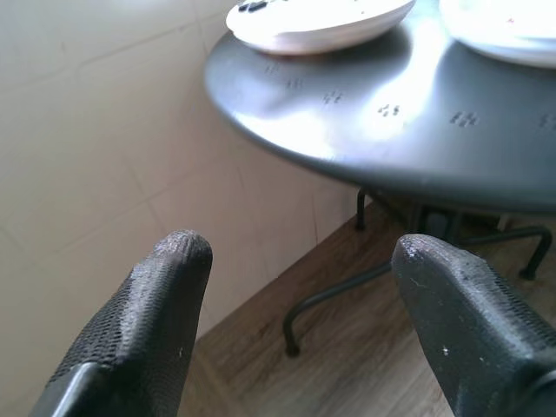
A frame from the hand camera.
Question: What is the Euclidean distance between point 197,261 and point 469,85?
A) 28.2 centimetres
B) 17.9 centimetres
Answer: A

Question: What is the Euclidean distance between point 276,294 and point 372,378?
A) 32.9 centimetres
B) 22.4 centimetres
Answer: A

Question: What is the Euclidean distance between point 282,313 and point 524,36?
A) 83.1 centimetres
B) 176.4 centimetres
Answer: A

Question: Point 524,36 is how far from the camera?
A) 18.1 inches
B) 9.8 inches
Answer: B

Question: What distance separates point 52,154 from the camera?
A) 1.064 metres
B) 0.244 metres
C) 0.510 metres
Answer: C

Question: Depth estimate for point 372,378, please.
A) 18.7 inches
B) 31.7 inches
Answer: B

